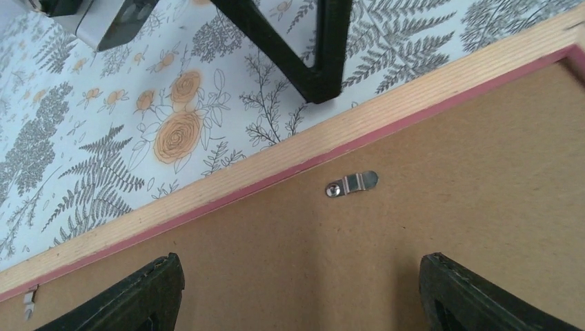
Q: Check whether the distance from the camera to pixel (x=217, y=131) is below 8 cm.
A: No.
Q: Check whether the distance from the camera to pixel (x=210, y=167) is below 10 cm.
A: No.
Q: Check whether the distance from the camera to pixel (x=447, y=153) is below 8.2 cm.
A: No.
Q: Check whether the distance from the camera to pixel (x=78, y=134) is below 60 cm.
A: Yes.
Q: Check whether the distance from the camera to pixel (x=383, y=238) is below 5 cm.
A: No.
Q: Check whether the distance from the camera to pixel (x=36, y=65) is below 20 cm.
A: No.
